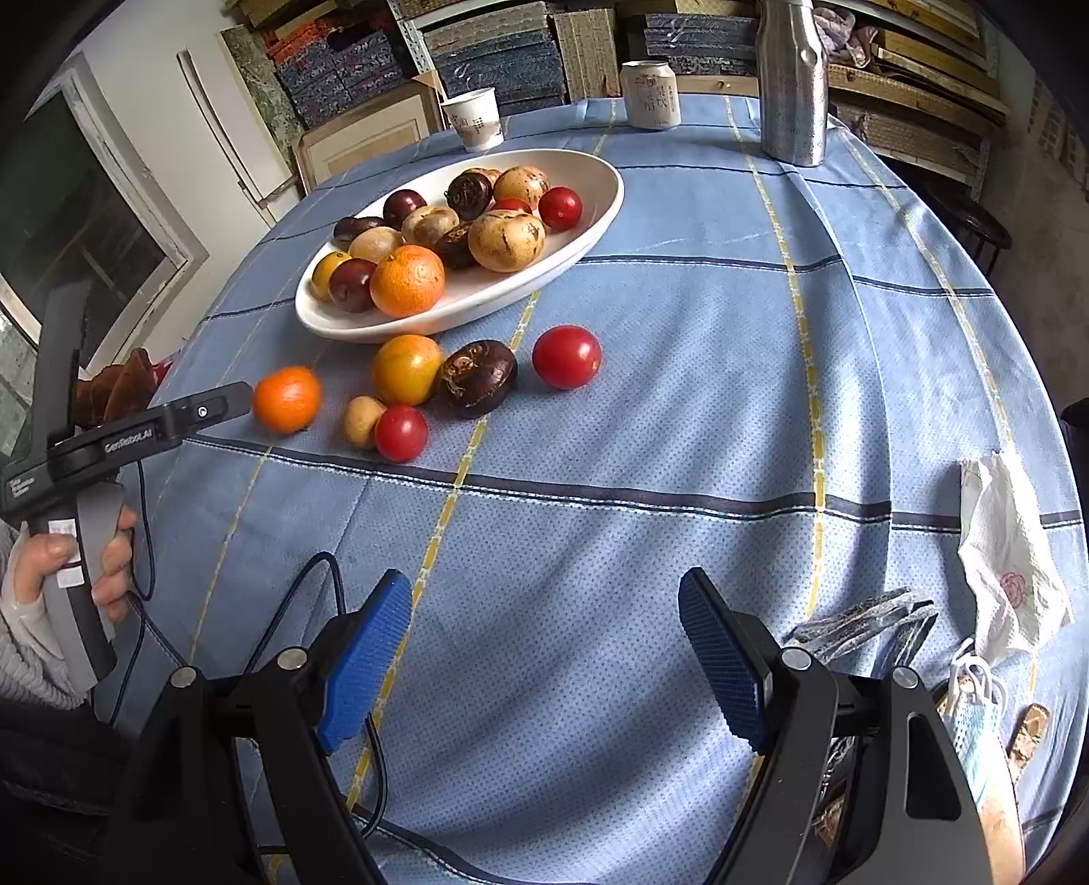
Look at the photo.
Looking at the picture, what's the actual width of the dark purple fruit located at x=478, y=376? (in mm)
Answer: 41 millimeters
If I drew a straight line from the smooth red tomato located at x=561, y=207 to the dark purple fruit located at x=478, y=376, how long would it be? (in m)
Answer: 0.145 meters
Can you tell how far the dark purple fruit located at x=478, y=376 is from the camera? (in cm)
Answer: 19.1 centimeters
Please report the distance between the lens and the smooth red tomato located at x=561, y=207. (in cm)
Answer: 24.1 centimeters
